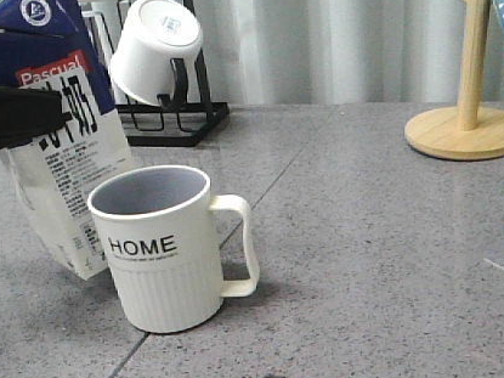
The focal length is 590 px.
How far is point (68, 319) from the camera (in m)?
0.45
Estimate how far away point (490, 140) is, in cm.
58.9
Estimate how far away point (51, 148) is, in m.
0.40
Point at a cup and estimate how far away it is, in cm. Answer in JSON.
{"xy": [145, 248], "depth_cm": 35.9}
